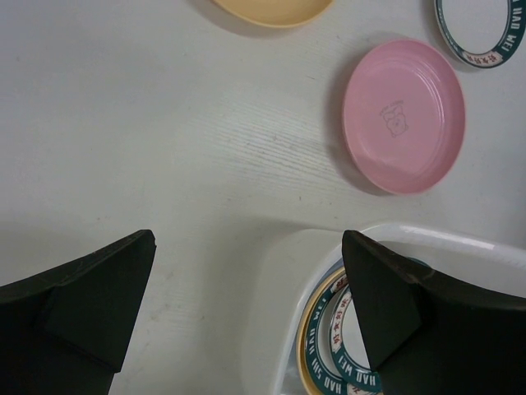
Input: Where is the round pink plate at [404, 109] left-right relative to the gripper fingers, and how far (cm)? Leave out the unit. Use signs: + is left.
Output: -19.6
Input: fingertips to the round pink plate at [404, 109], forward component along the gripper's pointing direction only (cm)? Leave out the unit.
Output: 28.8
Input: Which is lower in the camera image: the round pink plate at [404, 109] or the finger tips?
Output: the finger tips
